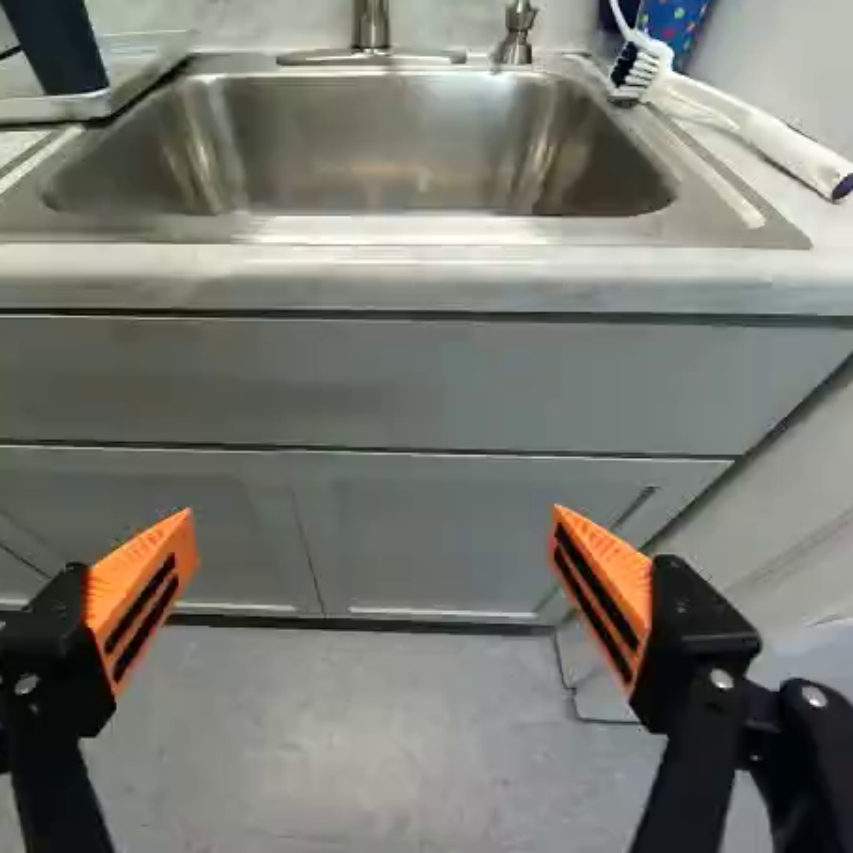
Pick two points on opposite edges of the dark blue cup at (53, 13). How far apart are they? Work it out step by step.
Real size: about 7.6 cm
Endpoints: (14, 31), (83, 1)
Size in pixels = sqrt((83 - 14)^2 + (31 - 1)^2) = 75 px
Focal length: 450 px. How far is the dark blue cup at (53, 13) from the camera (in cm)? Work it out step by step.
Depth = focal length * real size / size in pixels = 450 * 7.6 / 75 = 45.6 cm
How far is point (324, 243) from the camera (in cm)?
30.6
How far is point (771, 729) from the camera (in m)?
0.10
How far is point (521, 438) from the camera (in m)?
0.42
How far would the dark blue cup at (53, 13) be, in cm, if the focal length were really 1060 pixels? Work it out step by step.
Depth = focal length * real size / size in pixels = 1060 * 7.6 / 75 = 107.4 cm
